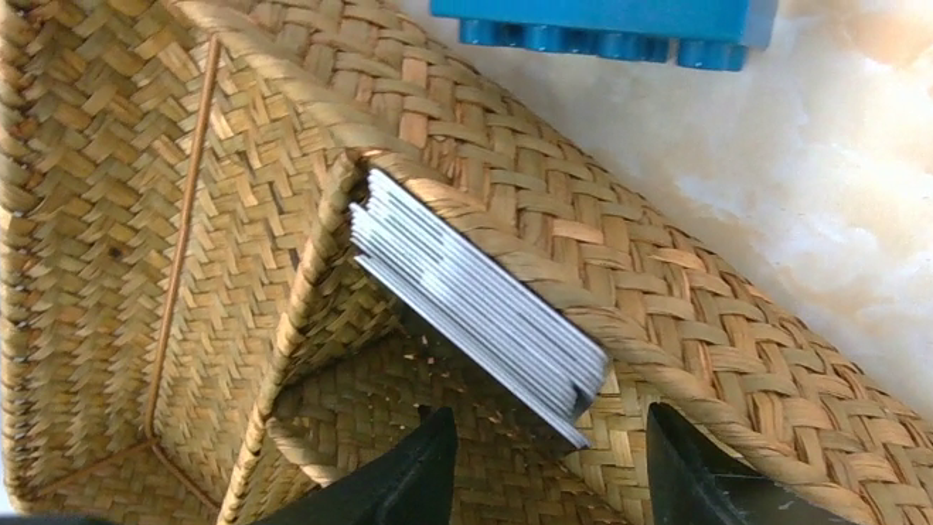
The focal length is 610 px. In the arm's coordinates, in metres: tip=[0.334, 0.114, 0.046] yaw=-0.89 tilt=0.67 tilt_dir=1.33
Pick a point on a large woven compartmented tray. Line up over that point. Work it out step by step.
Large woven compartmented tray: at (201, 113)
Spot straight below the gripper: (602, 372)
Offset right in the image ≈ -0.144 m
Offset up in the image ≈ 0.070 m
Image right, in the arm's axes = (cos(yaw), sin(yaw)) = (cos(-0.89), sin(-0.89)) = (0.629, -0.777)
Image up, in the arm's axes = (-sin(yaw), cos(yaw)) = (0.777, 0.629)
Move = offset right · image right + offset up · image up = -0.144 · (0.629, -0.777) + 0.070 · (0.777, 0.629) = (-0.036, 0.156) m
Target = tip + move = (0.334, 0.114) + (-0.036, 0.156) = (0.298, 0.270) m
Distance to move = √((-0.036)² + 0.156²) = 0.160 m
Lined up before the move (within 0.02 m)? 0.160 ≥ 0.02, so no
